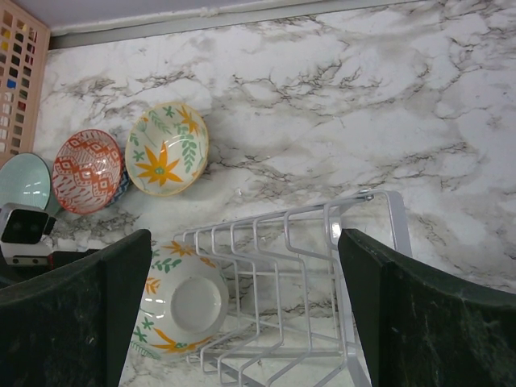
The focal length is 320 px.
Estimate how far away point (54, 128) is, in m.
0.529
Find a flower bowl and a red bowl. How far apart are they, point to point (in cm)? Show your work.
Flower bowl: at (167, 141), depth ≈ 44.7 cm
Red bowl: at (86, 173), depth ≈ 47.3 cm
Offset across the image ≈ 13.7 cm
Depth offset = 47.3 − 44.7 = 2.6 cm
Distance = √(offset across the image² + depth offset²) = √(13.7² + 2.6²) = 13.9 cm
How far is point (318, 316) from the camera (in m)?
0.375
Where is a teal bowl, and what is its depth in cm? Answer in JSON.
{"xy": [26, 179], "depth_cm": 48.0}
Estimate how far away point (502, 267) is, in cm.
33.0
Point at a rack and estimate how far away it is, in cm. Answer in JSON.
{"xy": [278, 257], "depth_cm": 39.7}
